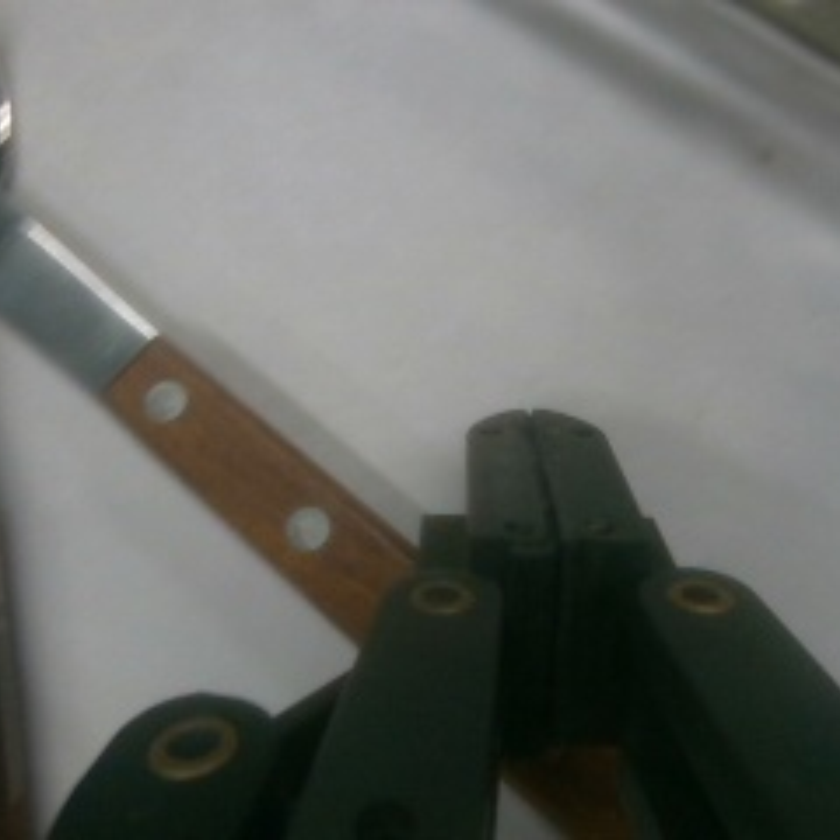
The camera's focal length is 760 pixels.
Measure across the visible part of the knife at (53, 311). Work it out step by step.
Actual span ≈ 1.4 cm
Opposite edges: (31, 338), (90, 269)
Apparent span = √((90 − 31)² + (338 − 269)²) = 91 px
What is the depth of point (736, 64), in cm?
12.2
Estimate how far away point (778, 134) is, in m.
0.119
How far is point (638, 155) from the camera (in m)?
0.120
